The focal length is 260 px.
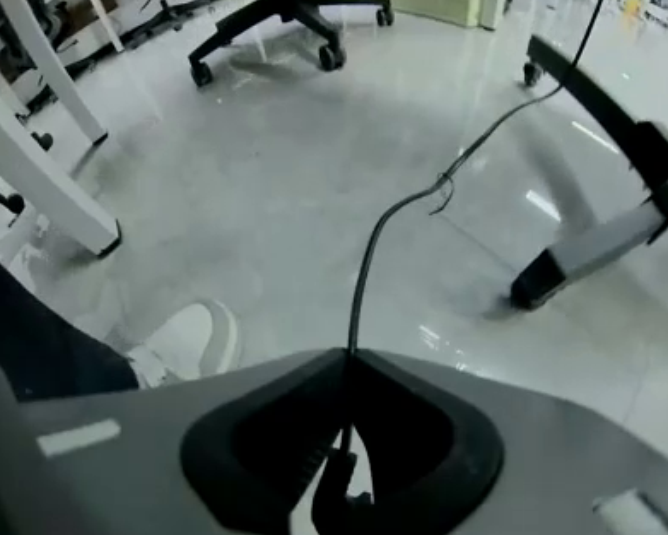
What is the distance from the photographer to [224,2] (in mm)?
1276

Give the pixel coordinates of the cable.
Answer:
(383,217)

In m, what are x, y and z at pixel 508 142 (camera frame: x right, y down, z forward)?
(0.278, -0.192, 0.323)

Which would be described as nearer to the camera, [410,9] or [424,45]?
[424,45]

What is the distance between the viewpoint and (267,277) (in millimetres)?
290

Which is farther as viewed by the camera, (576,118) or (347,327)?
(576,118)

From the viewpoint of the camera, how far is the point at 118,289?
1.027 feet

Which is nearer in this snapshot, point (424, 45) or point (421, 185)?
point (421, 185)

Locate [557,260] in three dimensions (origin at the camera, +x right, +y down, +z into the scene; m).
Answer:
(0.148, 0.001, 0.136)

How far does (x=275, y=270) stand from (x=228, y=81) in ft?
1.866

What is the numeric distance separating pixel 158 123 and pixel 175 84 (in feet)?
0.764

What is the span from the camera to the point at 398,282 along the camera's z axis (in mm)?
265

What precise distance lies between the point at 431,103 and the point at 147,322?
55.7 centimetres

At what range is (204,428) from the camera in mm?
52

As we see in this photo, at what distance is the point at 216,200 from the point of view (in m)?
0.351

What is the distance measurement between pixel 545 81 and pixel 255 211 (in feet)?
2.306

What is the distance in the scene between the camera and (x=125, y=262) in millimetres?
331

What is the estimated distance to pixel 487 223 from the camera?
0.906 feet
